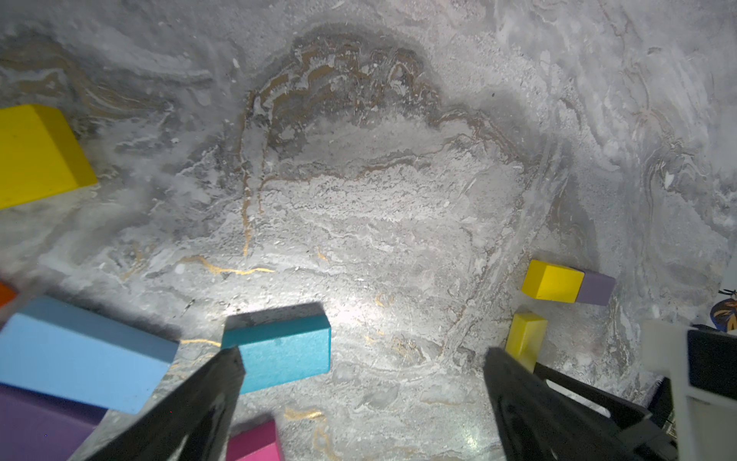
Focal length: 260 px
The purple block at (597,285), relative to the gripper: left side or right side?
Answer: Right.
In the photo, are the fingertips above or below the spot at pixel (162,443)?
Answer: Above.
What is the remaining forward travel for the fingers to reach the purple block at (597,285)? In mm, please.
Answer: 138 millimetres.
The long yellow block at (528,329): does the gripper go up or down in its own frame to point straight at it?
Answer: Down.
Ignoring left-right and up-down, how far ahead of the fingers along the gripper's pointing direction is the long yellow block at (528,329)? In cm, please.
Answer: 10.1 centimetres.
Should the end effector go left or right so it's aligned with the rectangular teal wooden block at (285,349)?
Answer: Left.
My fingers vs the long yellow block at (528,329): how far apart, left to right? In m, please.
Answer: 0.147 metres right.
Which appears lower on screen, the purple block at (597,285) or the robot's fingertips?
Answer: The robot's fingertips.
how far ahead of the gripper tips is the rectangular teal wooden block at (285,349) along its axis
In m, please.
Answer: 0.037 metres.
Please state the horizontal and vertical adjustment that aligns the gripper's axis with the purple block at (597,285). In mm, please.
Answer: 234 millimetres right, 84 millimetres down.
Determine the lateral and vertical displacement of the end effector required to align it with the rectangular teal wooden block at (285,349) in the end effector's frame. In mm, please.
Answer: 44 millimetres left, 40 millimetres down.
